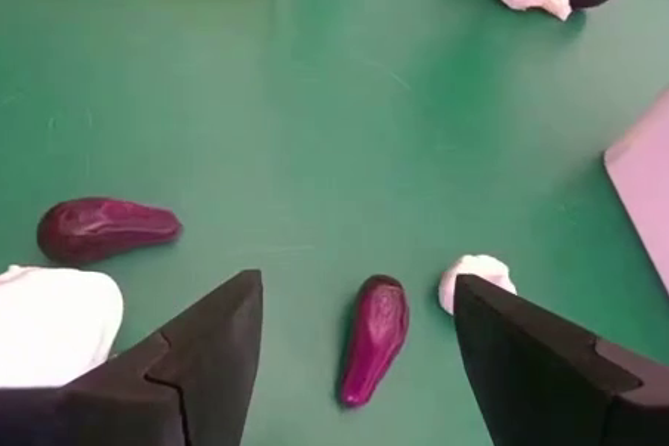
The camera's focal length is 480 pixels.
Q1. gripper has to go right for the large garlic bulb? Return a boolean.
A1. false

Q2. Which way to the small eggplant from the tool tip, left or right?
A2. right

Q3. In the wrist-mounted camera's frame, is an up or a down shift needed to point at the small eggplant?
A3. down

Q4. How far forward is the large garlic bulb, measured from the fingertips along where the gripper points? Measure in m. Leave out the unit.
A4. 0.037

